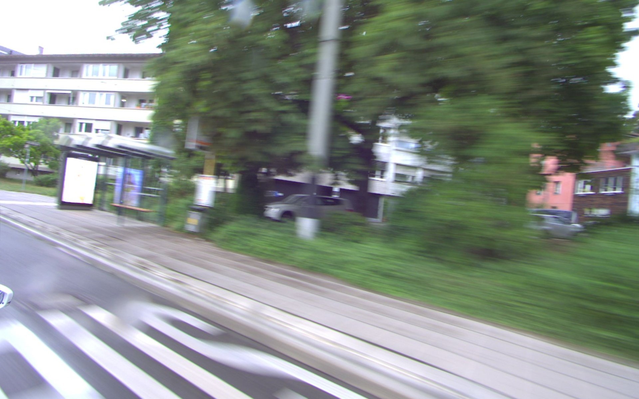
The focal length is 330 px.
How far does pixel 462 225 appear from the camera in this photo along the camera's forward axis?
20.6 feet

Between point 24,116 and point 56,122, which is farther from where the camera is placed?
point 24,116

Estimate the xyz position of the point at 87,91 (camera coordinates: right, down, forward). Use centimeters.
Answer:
(-2364, -1140, 3318)

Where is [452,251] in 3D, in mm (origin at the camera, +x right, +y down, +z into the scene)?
(2593, 821, 6492)

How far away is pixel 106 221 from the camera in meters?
11.0

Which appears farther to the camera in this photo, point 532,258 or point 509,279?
point 532,258

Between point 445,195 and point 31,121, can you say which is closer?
point 445,195

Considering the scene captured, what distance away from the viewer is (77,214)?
11740mm

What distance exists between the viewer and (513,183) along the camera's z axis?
6.20 m

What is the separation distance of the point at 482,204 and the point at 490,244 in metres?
0.73

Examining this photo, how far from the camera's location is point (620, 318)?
14.7 feet

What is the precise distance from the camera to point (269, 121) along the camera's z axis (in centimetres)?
841

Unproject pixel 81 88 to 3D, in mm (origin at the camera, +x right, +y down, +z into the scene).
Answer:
(-24356, -11715, 33325)

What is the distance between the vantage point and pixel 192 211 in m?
10.8

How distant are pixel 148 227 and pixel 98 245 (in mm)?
3704

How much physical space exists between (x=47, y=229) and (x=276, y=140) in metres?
6.26

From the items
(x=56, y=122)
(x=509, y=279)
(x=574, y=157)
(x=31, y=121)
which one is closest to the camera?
(x=509, y=279)

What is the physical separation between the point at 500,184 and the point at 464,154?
2.37m

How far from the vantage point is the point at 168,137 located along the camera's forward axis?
16722 millimetres

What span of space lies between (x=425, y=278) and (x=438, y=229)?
1.32m

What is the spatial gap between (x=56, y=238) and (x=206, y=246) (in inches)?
136

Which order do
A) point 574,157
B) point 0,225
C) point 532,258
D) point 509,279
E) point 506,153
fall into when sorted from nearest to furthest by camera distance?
1. point 509,279
2. point 506,153
3. point 532,258
4. point 0,225
5. point 574,157

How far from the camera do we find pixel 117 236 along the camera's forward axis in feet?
27.4
